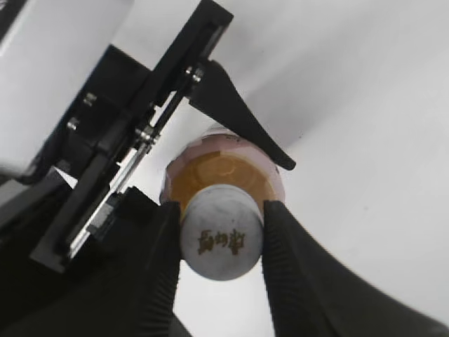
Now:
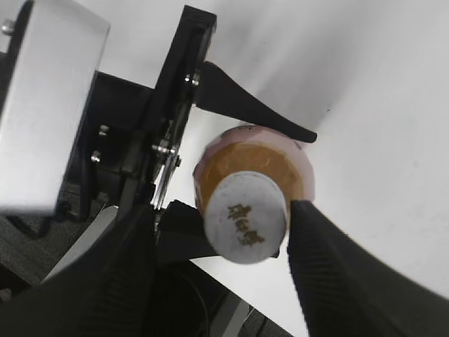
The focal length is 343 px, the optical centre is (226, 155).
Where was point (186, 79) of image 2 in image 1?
[187, 71]
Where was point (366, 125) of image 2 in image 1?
[330, 161]
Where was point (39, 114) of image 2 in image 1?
[39, 67]
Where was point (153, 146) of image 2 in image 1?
[136, 130]
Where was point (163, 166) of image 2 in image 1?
[133, 149]
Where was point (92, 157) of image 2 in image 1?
[69, 123]
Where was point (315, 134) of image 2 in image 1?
[293, 162]
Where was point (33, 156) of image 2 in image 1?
[18, 111]
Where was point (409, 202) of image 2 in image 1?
[346, 242]
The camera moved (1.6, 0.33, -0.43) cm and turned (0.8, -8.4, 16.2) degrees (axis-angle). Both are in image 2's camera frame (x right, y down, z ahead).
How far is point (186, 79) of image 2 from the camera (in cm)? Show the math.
Same point in image 1: (187, 71)
Lens distortion: small
With the camera's turn undone = (187, 71) rotated by (-0.8, 8.4, -16.2) degrees = (216, 84)
Disparity in x = 216 - 186 = 30 px
Pixels from centre = 216 - 226 = -10 px
Depth = (focal length * move right - pixels from centre * move ahead) / disparity = (343 * 1.6 - (-10) * (-0.43)) / 30 = (548.8 - 4.3) / 30 = 544.5 / 30 = 18.1 cm
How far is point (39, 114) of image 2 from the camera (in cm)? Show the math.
Same point in image 1: (39, 67)
Lens distortion: small
With the camera's turn undone = (39, 67) rotated by (-0.8, 8.4, -16.2) degrees = (85, 123)
Disparity in x = 85 - 39 = 46 px
Pixels from centre = 85 - 226 = -141 px
Depth = (focal length * move right - pixels from centre * move ahead) / disparity = (343 * 1.6 - (-141) * (-0.43)) / 46 = (548.8 - 60.63) / 46 = 488.17 / 46 = 10.6 cm
